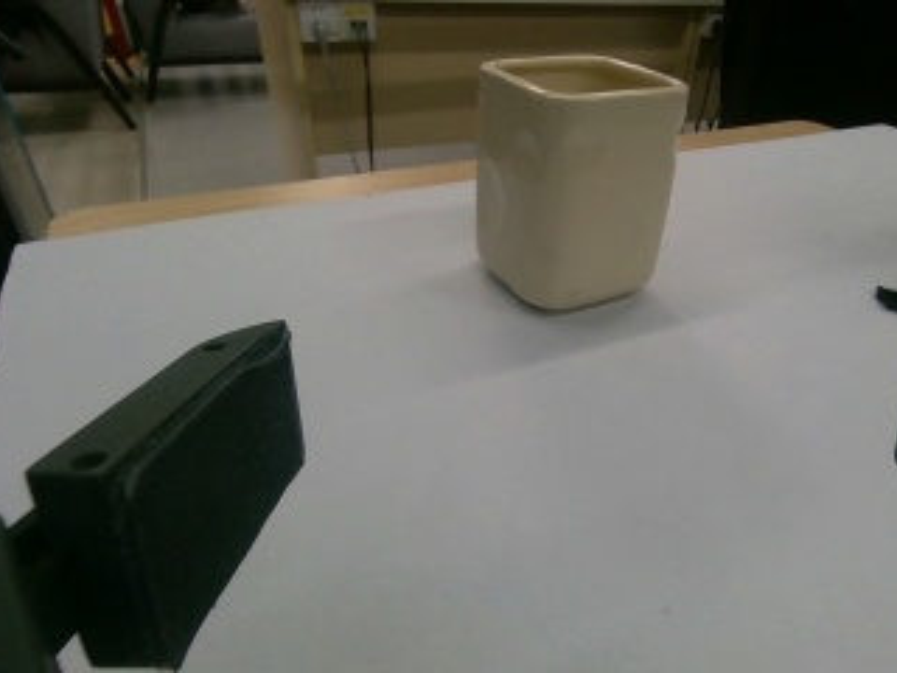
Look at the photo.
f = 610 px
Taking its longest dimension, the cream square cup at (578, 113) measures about 5.3 inches.
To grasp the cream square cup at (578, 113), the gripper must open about 3.8 inches.
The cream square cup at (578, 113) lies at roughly 9.8 inches from the camera.
